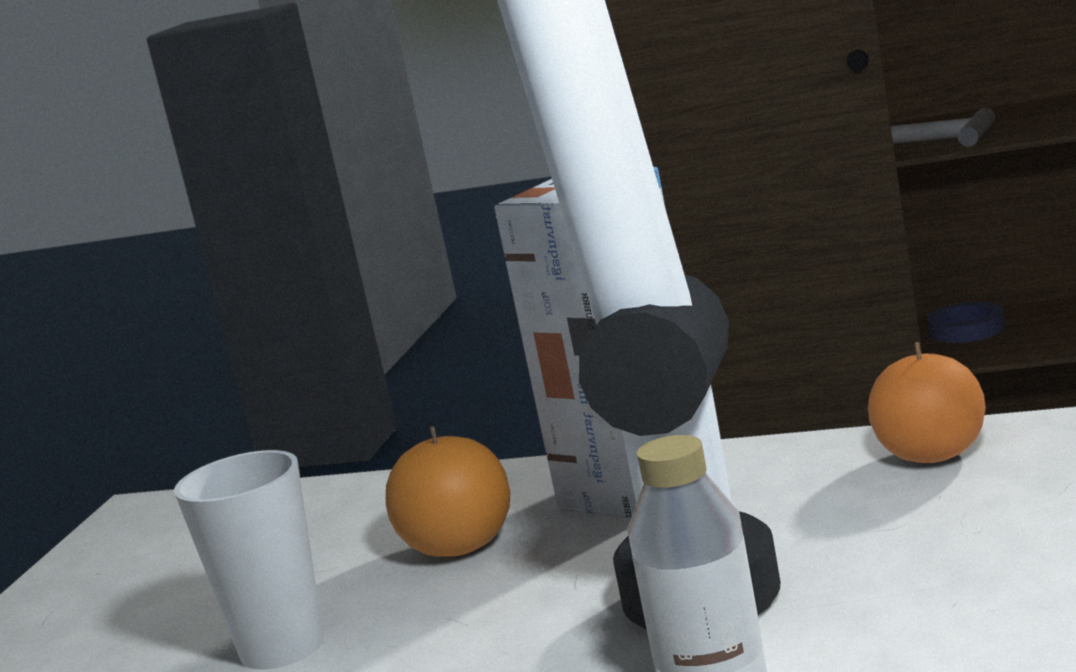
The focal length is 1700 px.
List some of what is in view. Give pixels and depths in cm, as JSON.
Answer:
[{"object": "bottle", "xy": [692, 564], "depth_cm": 76.4}]

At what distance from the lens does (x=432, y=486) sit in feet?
3.189

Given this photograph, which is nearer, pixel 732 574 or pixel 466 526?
pixel 732 574

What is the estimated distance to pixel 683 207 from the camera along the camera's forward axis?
230.5cm

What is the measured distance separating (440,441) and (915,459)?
10.88 inches

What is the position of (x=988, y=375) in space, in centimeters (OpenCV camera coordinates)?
(68.3, 5.9, 258.1)

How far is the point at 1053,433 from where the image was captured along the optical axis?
100.6 centimetres

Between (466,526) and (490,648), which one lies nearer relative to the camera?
(490,648)

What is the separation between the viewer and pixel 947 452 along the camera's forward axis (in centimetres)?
97.8

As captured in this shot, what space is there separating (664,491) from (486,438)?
8.523ft

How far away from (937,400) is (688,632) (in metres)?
0.268

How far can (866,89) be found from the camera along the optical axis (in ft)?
7.245

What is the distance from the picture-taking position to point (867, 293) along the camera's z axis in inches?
90.35

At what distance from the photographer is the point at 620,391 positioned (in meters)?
0.824

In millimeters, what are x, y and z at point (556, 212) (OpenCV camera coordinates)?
(11, -70, 961)

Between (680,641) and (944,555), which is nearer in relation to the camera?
(680,641)

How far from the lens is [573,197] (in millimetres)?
812

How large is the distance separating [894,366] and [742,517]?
162 mm
